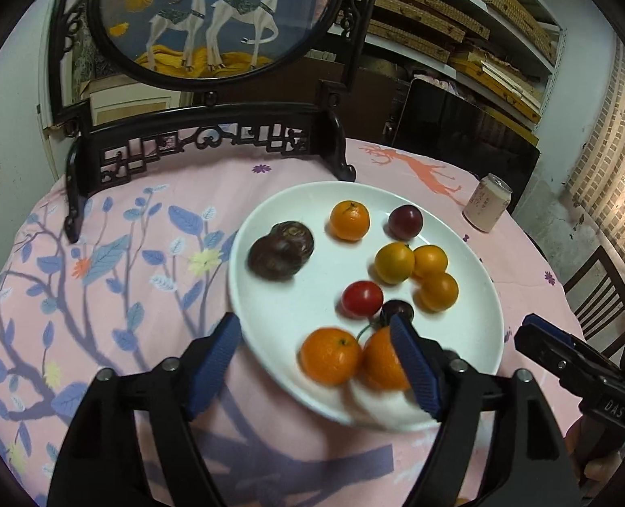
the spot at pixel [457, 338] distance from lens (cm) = 19.6
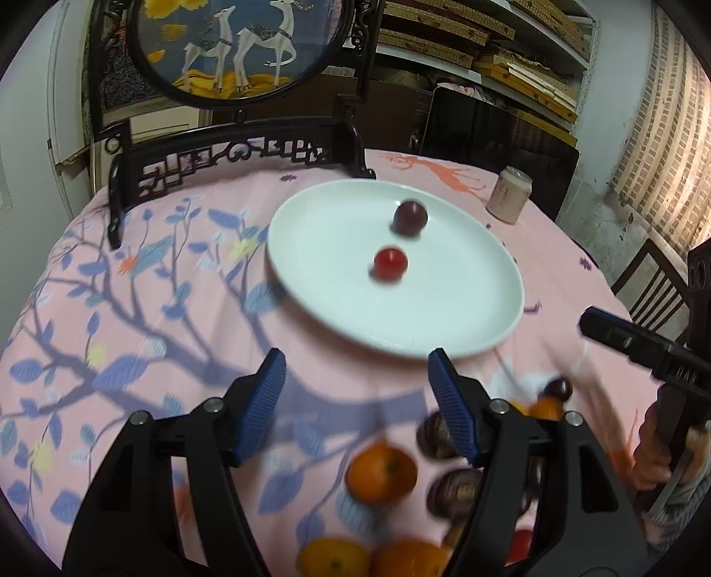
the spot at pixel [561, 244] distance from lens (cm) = 41.6
